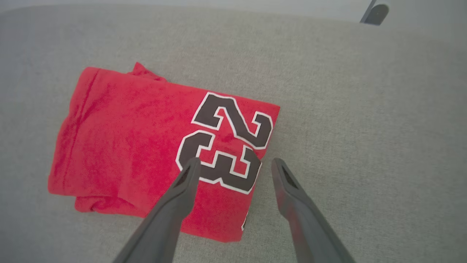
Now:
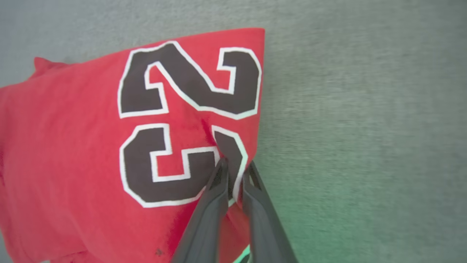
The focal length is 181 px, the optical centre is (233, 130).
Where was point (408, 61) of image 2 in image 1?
[390, 139]
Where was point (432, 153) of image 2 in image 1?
[398, 190]
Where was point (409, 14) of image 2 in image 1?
[393, 115]
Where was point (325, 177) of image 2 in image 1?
[340, 190]
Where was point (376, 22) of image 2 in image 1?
[376, 114]
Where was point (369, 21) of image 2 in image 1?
[372, 112]
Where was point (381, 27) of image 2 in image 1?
[378, 117]
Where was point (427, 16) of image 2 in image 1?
[403, 118]
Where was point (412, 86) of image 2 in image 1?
[391, 152]
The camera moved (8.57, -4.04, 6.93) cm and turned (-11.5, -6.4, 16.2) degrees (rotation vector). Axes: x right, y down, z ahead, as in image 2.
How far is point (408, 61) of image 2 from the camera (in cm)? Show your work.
Same point in image 1: (390, 139)
Lens distortion: too large to triangulate
Depth ≈ 11.3 cm
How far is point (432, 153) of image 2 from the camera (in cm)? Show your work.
Same point in image 1: (398, 190)
Lens distortion: too large to triangulate
Depth ≈ 10.4 cm
